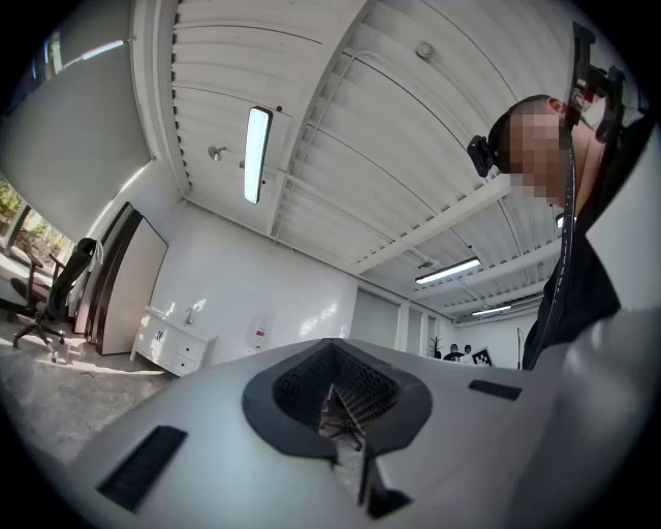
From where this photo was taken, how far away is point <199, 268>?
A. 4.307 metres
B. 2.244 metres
B.
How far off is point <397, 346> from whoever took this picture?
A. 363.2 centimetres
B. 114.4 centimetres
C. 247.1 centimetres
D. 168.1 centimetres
A.
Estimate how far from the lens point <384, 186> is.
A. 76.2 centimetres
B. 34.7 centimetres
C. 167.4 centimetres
C.
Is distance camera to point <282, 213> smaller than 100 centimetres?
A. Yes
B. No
B.
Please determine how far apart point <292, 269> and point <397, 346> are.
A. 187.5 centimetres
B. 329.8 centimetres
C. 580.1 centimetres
B.
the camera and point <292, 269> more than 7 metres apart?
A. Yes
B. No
B.
